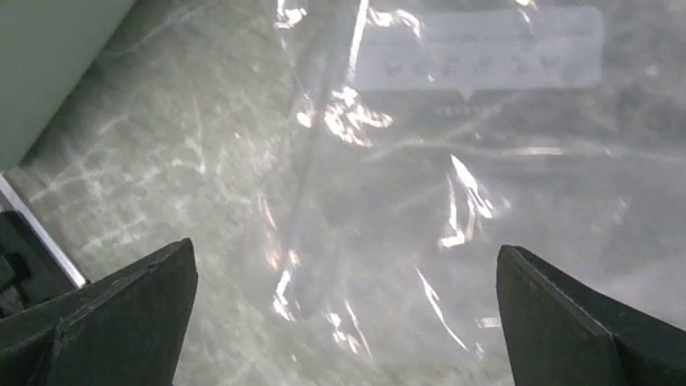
What is the lateral distance, with direction, from the gripper tips to the white printed label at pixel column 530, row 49? My estimate is 84mm right.
The white printed label: how far in front of the fingers, along the direction the hand points? About 147mm, forward only.
